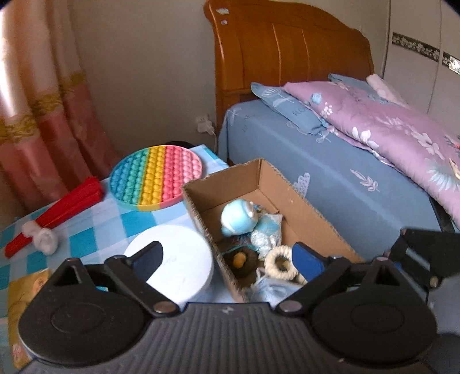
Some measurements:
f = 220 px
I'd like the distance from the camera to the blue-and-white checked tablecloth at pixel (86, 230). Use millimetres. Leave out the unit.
315

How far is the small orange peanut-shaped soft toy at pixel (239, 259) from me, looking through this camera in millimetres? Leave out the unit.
261

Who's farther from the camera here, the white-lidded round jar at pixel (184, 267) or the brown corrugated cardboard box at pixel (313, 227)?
brown corrugated cardboard box

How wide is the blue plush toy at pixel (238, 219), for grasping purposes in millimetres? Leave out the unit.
50

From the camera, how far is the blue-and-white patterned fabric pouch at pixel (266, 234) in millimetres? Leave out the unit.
281

